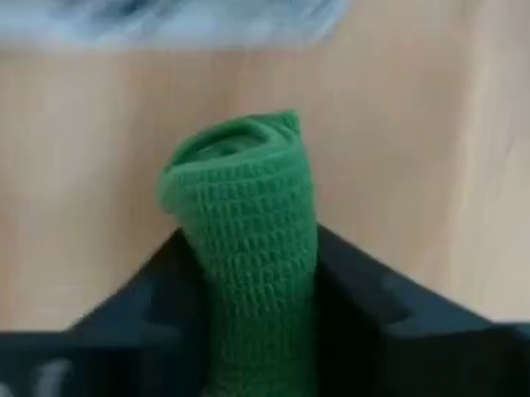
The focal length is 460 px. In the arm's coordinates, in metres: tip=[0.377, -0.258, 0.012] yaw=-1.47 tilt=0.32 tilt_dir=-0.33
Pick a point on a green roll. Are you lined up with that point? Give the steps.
Green roll: at (245, 225)
Going straight down, the gripper lands at: (243, 225)
Gap right in the image ≈ -0.006 m
Gap up in the image ≈ 0.007 m
Image right, in the arm's axes = (cos(yaw), sin(yaw)) = (cos(-1.47), sin(-1.47)) = (0.101, -0.995)
Image up, in the arm's axes = (-sin(yaw), cos(yaw)) = (0.995, 0.101)
Move = gap right × image right + gap up × image up = -0.006 × (0.101, -0.995) + 0.007 × (0.995, 0.101) = (0.006, 0.007) m
New position = tip + move = (0.377, -0.258) + (0.006, 0.007) = (0.383, -0.251) m
Length of the move = √(0.006² + 0.007²) = 0.009 m
Lined up (within 0.02 m)? 0.009 < 0.02, so yes
